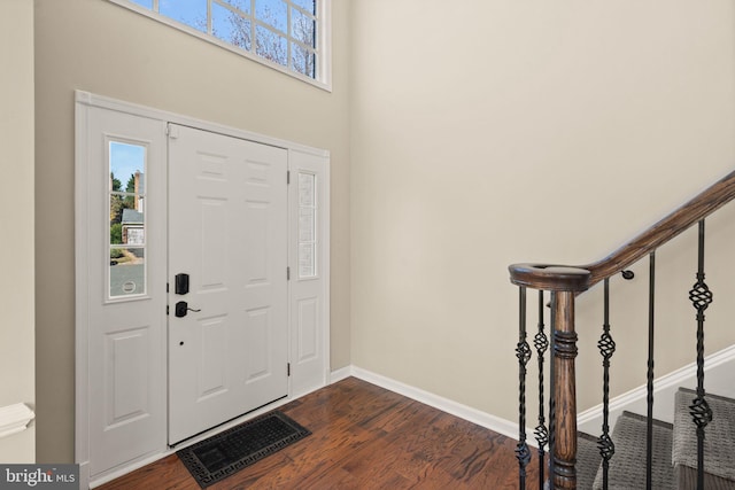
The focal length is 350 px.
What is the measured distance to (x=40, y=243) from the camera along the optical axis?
1829 millimetres

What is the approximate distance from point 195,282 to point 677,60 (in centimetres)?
319

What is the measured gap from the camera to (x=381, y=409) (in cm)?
289

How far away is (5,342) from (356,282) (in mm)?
2573

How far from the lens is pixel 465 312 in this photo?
8.97 feet

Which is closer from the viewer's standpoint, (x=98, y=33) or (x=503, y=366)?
(x=98, y=33)

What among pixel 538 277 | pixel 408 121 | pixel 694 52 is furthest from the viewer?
pixel 408 121

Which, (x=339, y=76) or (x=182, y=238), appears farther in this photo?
(x=339, y=76)

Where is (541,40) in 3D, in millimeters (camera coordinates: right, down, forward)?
(1162, -1366, 2342)

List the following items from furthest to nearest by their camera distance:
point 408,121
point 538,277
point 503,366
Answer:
point 408,121 → point 503,366 → point 538,277

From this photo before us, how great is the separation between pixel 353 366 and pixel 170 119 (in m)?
2.66

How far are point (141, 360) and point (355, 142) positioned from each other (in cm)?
252

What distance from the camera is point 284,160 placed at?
9.68ft

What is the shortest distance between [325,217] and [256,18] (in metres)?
1.72

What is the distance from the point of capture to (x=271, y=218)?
9.41ft

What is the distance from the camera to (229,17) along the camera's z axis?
8.84 feet

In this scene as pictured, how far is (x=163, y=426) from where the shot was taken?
2.30 m

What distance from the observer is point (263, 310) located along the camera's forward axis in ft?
9.37

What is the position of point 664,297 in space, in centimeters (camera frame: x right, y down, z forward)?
(164, 29, 193)

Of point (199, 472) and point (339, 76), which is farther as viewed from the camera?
point (339, 76)

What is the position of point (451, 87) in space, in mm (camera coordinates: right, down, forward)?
(669, -1247, 2777)

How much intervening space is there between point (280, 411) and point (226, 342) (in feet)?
2.46

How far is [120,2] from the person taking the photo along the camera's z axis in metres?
2.07
